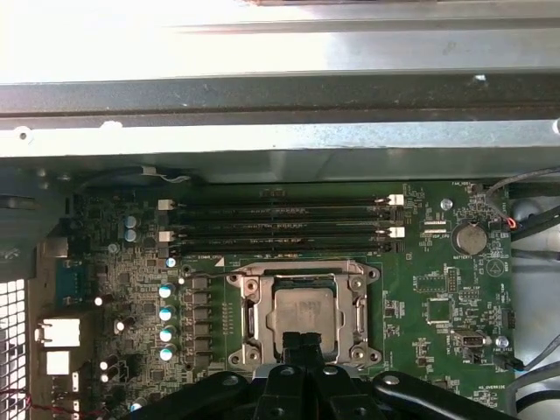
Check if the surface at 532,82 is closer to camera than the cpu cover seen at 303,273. yep
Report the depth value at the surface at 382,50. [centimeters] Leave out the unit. 26.3
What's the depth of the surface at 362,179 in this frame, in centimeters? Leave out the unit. 22.9
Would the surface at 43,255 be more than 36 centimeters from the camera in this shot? nope
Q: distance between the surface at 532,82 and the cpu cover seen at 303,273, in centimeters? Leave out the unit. 17.0
